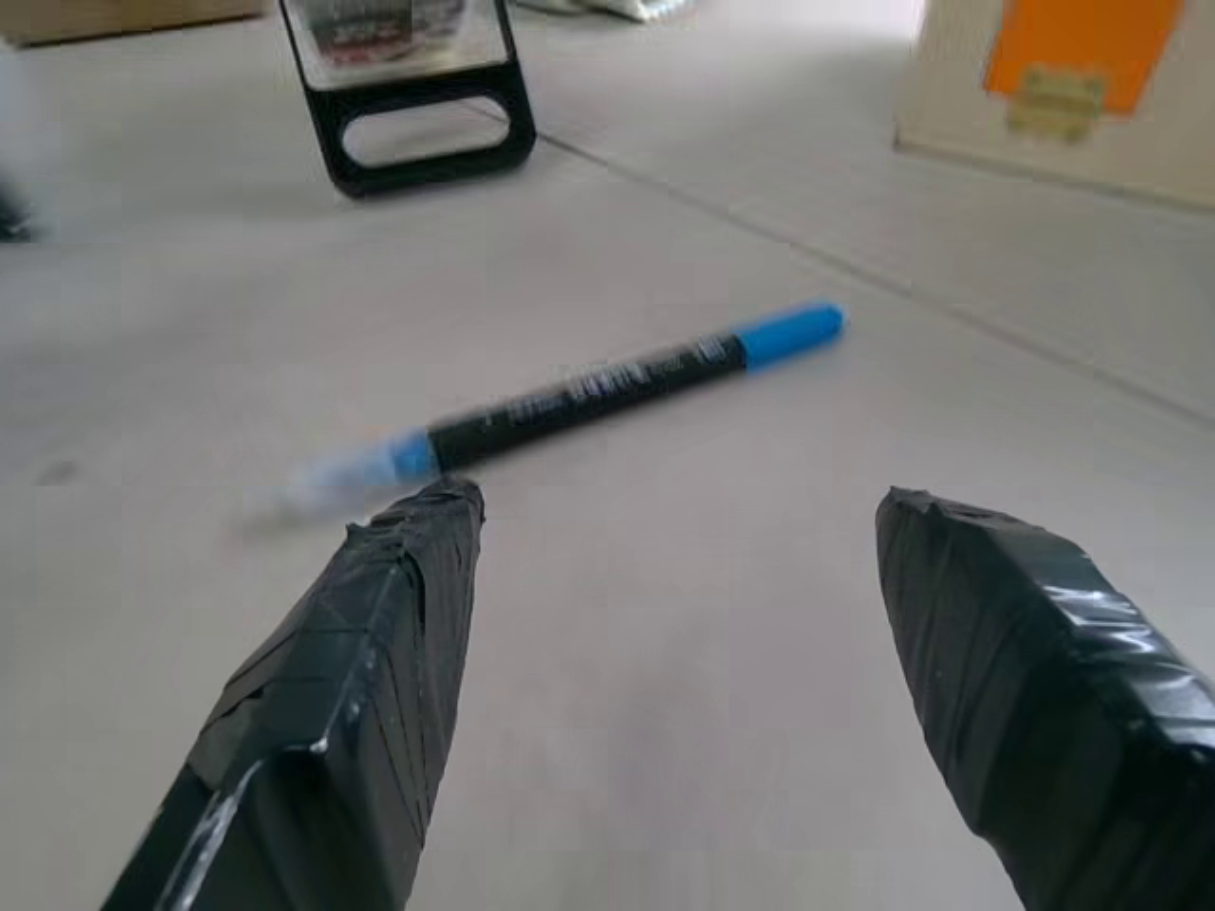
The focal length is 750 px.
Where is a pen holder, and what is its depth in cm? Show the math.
Location: (373, 57)
Edge pixels: (307, 102), (518, 60)
Span in the image = sqrt((518 - 307)**2 + (102 - 60)**2) = 215 px
Real span ~ 7.4 cm
Depth = focal length * real span / span in the image = 750 * 7.4 / 215 = 25.8 cm
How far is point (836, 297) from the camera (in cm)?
21.5
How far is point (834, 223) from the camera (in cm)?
24.5
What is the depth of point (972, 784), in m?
0.072
